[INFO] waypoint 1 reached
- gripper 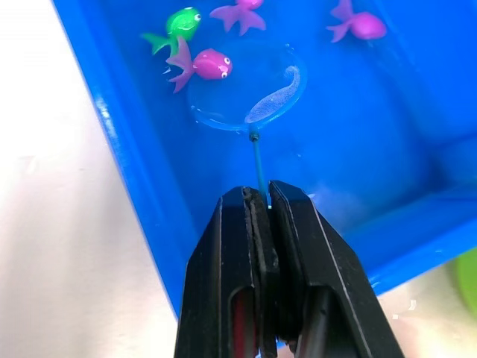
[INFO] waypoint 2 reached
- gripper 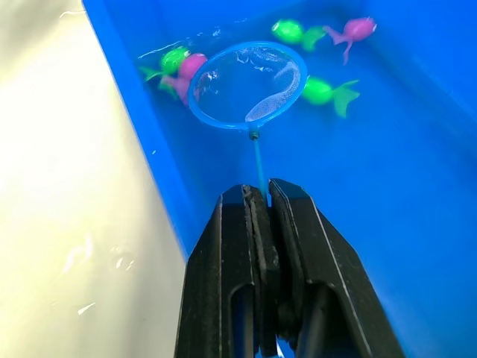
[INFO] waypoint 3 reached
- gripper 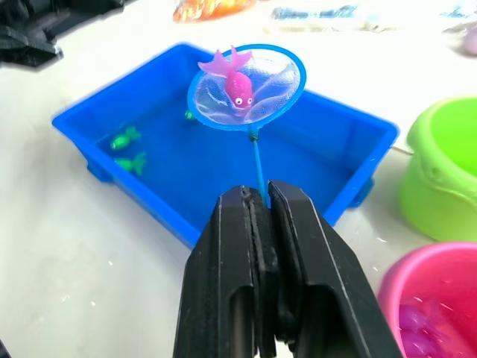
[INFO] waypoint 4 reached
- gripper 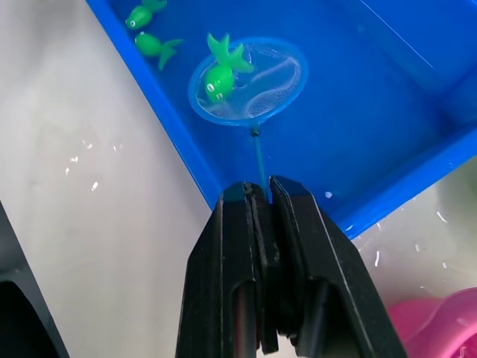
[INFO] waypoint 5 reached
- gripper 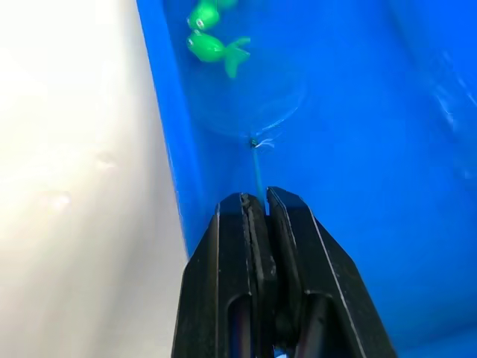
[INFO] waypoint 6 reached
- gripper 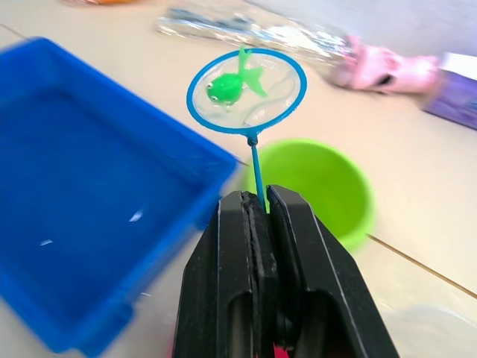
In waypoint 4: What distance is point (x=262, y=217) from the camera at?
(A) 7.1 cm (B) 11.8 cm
A
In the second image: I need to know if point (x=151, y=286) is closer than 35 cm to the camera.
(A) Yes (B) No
A
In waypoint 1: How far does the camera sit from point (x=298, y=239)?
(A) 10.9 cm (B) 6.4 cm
B
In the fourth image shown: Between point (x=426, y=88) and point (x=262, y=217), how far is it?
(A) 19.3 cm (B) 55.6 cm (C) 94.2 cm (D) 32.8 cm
A
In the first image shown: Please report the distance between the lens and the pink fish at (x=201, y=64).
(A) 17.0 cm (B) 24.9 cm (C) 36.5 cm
A
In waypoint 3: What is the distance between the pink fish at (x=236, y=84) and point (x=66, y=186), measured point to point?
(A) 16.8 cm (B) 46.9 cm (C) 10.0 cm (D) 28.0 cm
D
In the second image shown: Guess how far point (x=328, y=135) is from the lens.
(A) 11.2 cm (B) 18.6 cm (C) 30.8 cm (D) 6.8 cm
B
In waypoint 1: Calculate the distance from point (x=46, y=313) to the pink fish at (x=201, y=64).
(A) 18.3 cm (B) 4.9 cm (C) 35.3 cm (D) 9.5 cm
A
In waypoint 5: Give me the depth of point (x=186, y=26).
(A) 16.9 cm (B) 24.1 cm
A
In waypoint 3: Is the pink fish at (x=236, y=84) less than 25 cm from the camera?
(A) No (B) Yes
B
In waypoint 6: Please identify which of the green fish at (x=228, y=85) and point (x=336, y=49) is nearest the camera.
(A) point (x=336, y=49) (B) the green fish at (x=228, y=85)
B
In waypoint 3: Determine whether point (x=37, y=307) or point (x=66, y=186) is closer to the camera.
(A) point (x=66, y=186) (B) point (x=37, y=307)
B
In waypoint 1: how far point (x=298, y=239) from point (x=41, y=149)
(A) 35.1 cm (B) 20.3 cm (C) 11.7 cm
B
